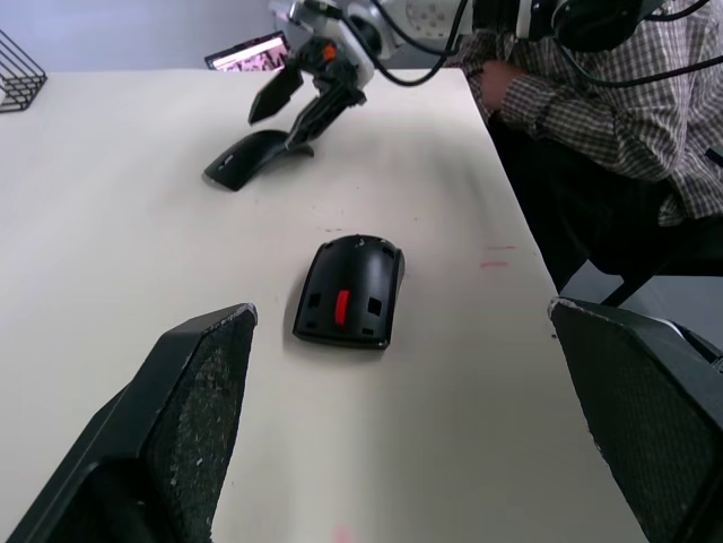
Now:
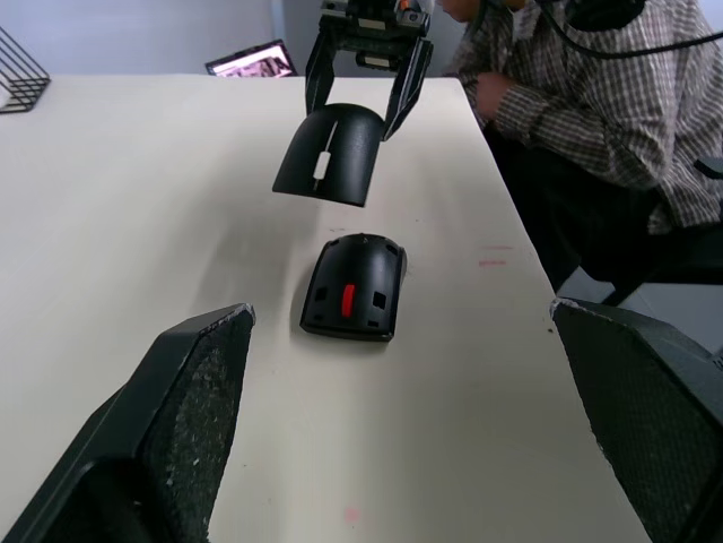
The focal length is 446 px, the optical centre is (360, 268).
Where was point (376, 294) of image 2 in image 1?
[371, 300]
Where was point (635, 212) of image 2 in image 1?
[645, 203]
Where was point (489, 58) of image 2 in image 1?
[495, 46]
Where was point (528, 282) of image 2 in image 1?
[531, 284]
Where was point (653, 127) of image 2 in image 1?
[665, 116]
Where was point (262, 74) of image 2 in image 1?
[263, 66]
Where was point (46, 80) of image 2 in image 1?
[43, 78]
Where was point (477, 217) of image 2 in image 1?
[479, 215]
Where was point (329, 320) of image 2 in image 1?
[322, 328]
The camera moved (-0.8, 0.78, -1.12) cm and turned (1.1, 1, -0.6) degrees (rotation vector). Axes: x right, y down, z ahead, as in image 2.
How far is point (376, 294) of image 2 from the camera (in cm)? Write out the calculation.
In image 1: (371, 300)
Lens distortion: small
With the camera's turn undone = (371, 300) rotated by (-1.1, -1, 0.6) degrees = (363, 309)
Parallax in y = 309 - 294 = 15 px
Pixels from centre = 309 - 268 = 41 px
Depth = (focal length · move down - pixels from centre · move ahead) / parallax = (446 · 0.78 - 41 · (-1.12)) / 15 = (347.88 - (-45.92)) / 15 = 393.8 / 15 = 26.3 cm
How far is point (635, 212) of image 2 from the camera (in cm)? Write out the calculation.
In image 1: (645, 203)
Lens distortion: small
With the camera's turn undone = (645, 203) rotated by (-1.1, -1, 0.6) degrees = (634, 215)
Parallax in y = 215 - 212 = 3 px, too small to triangulate
Depth ≈ 77.4 cm
